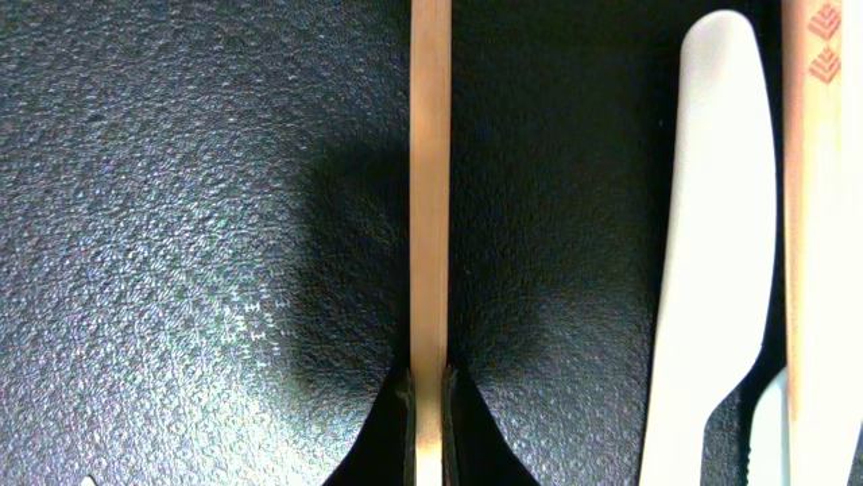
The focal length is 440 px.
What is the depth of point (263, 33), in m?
0.082
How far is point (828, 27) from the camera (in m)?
0.082
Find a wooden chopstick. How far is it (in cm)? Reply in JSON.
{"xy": [430, 162], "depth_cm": 8.8}
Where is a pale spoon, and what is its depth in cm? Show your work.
Position in the image: (709, 245)
Edges: (667, 246), (774, 256)
Apparent size = sqrt((774 - 667)**2 + (256 - 246)**2) = 107 px
Physical size ~ 2.4 cm
Depth = focal length * physical size / apparent size = 440 * 2.4 / 107 = 9.9 cm
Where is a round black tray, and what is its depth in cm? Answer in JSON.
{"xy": [175, 204], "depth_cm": 8.9}
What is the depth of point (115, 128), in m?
0.085
